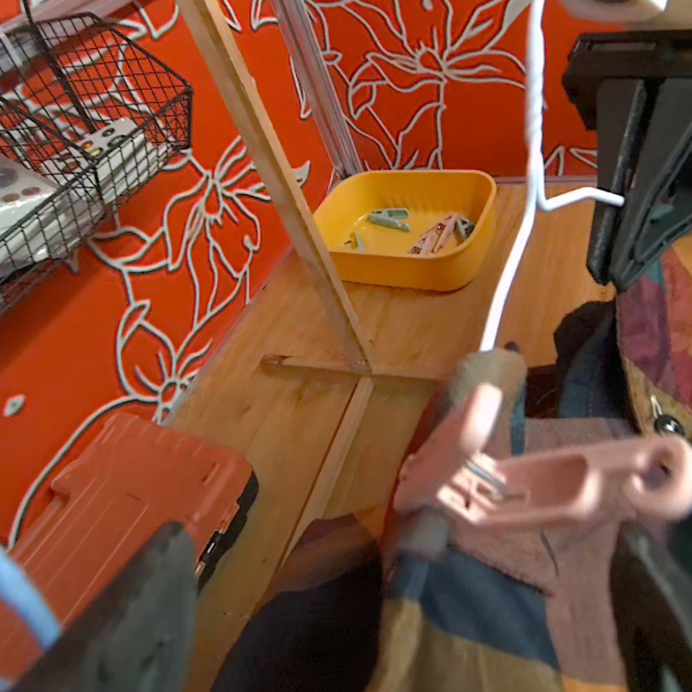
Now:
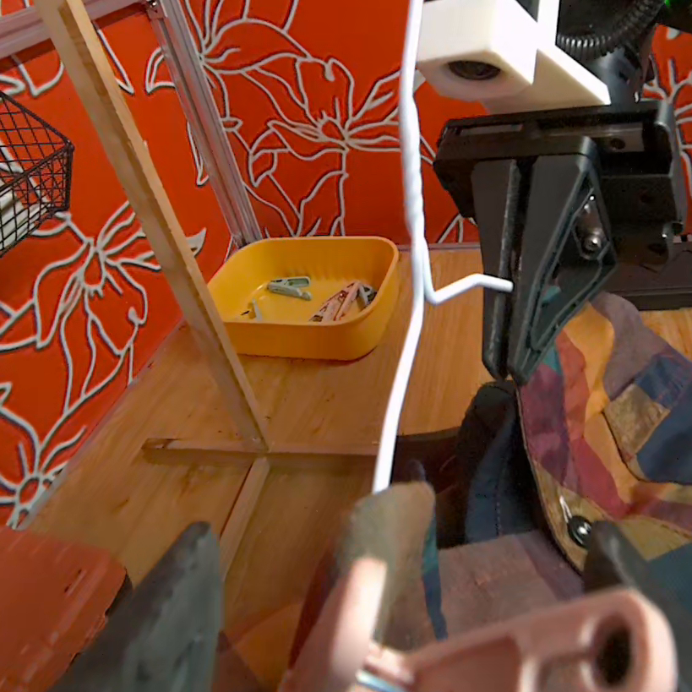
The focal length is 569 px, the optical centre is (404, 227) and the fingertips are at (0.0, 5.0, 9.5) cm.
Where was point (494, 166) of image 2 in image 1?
[621, 85]
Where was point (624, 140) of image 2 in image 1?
out of view
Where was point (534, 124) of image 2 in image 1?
[668, 44]
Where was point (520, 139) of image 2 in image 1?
[651, 59]
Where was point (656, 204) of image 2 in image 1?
out of view
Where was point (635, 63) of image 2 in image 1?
out of view
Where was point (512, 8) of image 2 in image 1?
out of view
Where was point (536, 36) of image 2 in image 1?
out of view
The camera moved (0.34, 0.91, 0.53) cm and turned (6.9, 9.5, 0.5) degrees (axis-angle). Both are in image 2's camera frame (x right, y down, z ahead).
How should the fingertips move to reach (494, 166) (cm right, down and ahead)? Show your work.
In image 1: (621, 85)
Lens distortion: small, but non-square pixels can throw off triangulation
Depth ≈ 23.5 cm
Right of the camera ≈ 3.7 cm
Down from the camera ≈ -2.3 cm
From the fingertips = (right, down, depth) − fingertips = (3.7, -2.3, 23.5) − (0.0, 5.0, 9.5) = (3.7, -7.3, 14.0) cm
Would closing now pinch that exact spot? no
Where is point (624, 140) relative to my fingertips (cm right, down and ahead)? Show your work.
In image 1: out of view, so can't triangulate
Depth ≈ 22.3 cm
Right of the camera ≈ 8.6 cm
Down from the camera ≈ -3.2 cm
From the fingertips = (right, down, depth) − fingertips = (8.6, -3.2, 22.3) − (0.0, 5.0, 9.5) = (8.6, -8.2, 12.8) cm
Would closing now pinch that exact spot? no
